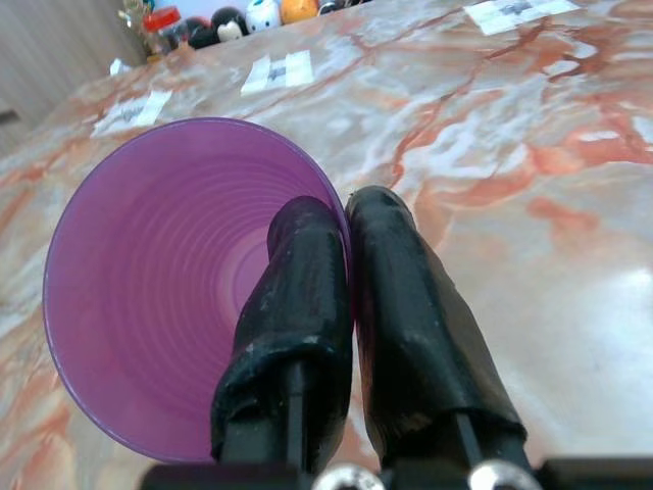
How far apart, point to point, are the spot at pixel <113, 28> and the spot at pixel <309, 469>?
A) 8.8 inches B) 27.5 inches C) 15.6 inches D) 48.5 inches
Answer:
D
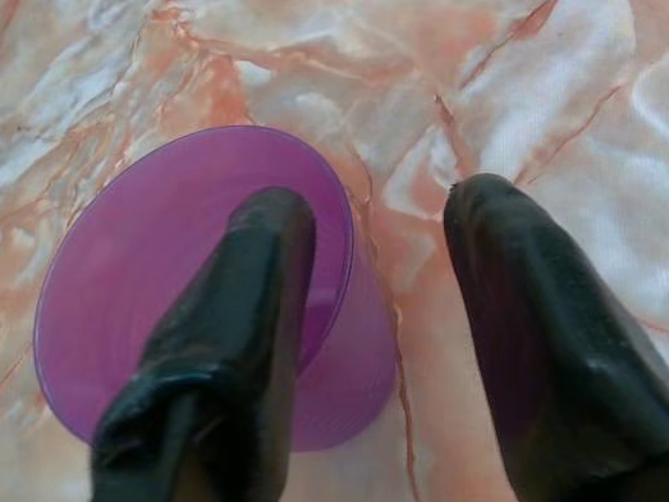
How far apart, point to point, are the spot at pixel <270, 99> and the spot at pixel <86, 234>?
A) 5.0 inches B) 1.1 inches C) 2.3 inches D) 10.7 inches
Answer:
A
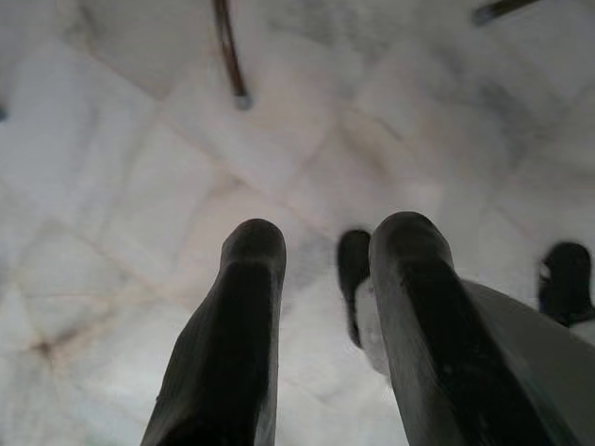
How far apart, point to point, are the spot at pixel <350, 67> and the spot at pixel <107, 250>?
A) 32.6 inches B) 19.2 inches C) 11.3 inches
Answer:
B
